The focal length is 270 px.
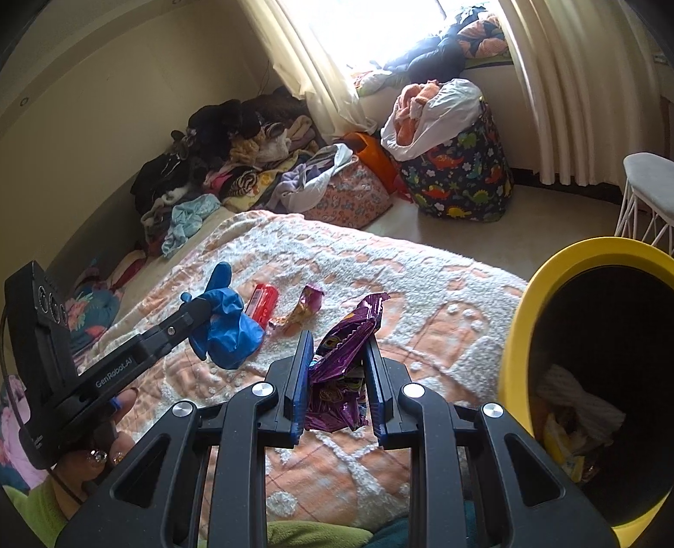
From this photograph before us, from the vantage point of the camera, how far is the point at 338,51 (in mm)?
1261

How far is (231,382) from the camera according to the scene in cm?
28.3

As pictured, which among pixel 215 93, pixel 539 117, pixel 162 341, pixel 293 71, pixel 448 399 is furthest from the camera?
pixel 215 93

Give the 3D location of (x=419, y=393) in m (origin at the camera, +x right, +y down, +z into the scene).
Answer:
(0.026, 0.037, 0.074)

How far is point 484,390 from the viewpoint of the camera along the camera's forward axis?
17.9 cm

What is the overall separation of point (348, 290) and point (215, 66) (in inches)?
108.71

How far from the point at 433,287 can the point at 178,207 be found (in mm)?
1533

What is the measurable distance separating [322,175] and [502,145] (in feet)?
3.070

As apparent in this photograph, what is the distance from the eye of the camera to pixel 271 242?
51.9cm

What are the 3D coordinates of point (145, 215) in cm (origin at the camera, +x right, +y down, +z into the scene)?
(-123.1, -37.7, 134.7)

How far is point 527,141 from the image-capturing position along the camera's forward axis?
2.844 ft

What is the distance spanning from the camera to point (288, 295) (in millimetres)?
365

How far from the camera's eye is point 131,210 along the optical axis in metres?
1.660

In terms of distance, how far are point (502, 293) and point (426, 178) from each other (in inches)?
37.07

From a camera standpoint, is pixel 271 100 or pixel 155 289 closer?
pixel 155 289

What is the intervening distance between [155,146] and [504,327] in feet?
8.559

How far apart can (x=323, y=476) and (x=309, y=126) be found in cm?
191.2

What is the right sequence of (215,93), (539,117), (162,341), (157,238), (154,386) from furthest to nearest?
(215,93) > (157,238) > (539,117) > (154,386) > (162,341)

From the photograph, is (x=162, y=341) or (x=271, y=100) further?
(x=271, y=100)

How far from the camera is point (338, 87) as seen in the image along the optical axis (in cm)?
134.9

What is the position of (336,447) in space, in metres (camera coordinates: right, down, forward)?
(0.000, 0.141, 0.182)

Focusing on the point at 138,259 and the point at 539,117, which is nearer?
the point at 539,117

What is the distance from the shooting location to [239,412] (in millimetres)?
65
